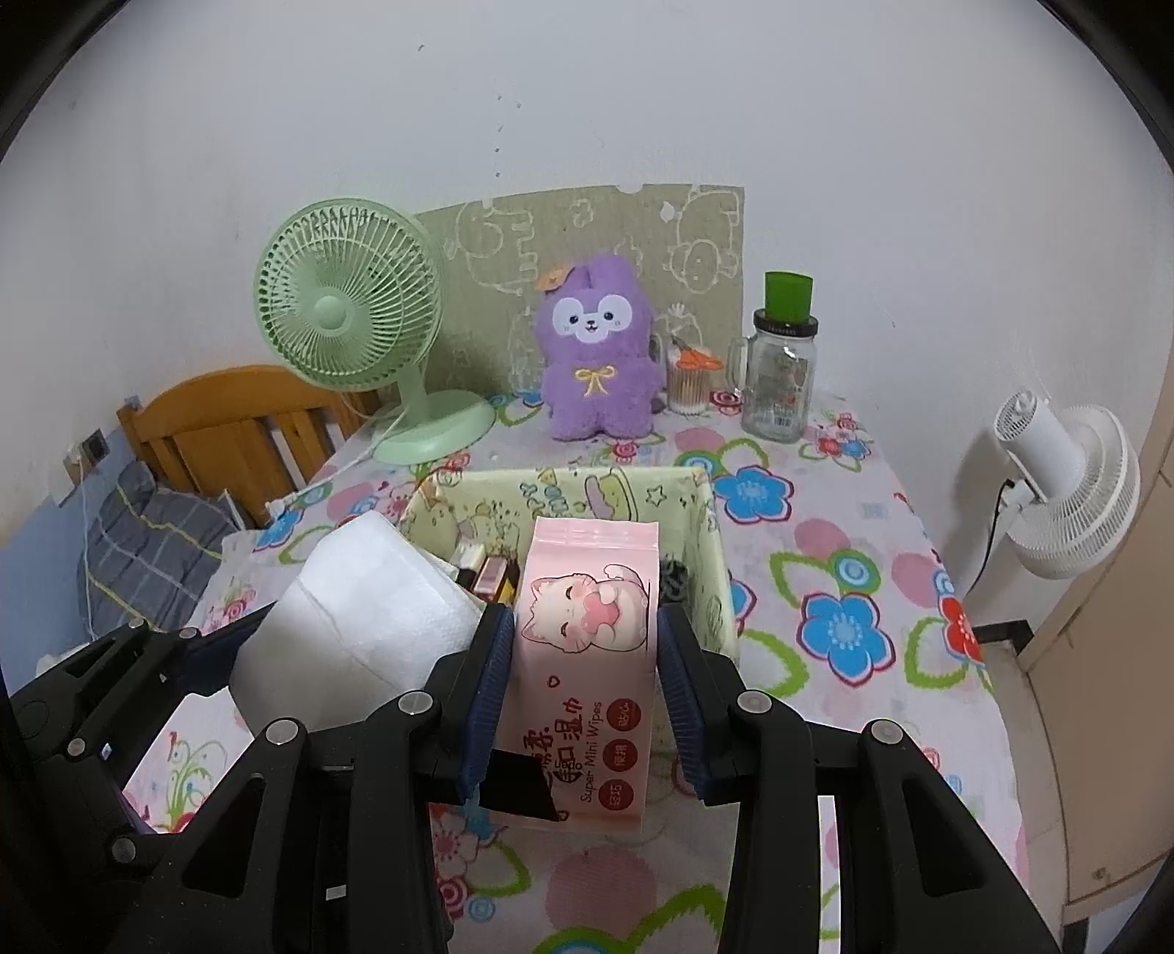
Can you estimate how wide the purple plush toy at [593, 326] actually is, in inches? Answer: 4.7 inches
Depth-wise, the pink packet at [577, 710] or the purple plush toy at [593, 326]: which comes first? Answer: The pink packet
